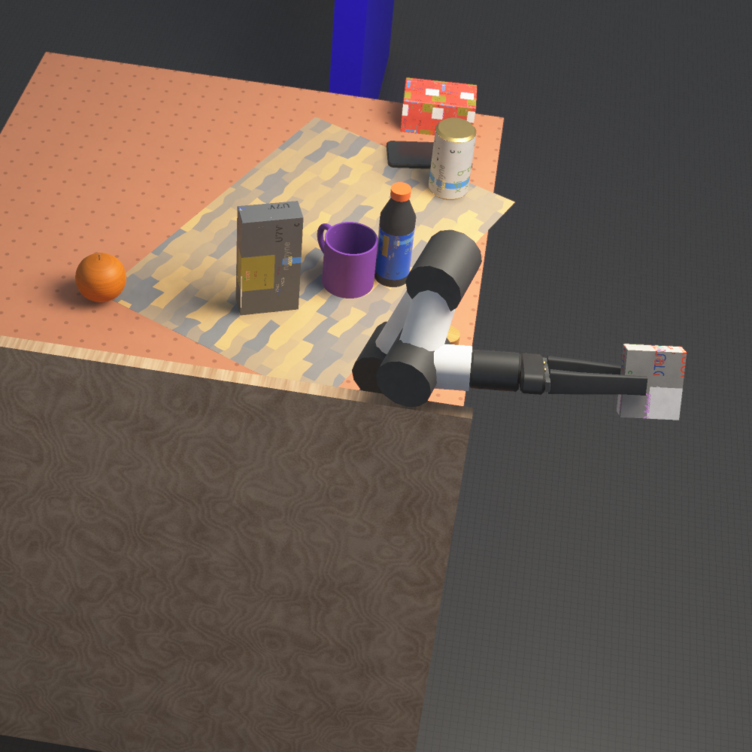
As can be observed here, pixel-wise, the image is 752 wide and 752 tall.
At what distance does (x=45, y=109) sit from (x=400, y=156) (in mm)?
613

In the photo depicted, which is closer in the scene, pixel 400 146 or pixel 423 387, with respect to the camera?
pixel 423 387

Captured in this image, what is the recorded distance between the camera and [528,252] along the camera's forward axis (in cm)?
364.1

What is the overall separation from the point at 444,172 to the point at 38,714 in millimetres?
1115

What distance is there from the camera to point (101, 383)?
1.975 meters

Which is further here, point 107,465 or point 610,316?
point 610,316

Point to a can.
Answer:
[452, 158]

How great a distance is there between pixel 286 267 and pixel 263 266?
0.115ft

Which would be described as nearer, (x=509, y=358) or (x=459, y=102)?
(x=509, y=358)

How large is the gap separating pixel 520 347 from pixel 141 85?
3.658 ft

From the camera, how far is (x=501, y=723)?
2.689 metres

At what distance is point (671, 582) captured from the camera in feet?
9.672

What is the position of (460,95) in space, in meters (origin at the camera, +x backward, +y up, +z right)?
(-2.626, 0.482, 0.145)

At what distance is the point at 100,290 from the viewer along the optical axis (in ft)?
7.320

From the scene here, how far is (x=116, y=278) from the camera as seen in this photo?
88.07 inches

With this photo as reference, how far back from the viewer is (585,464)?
315.6cm

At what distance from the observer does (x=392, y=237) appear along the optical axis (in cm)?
228.0

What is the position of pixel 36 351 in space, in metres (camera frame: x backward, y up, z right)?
(-1.953, 0.031, -0.434)
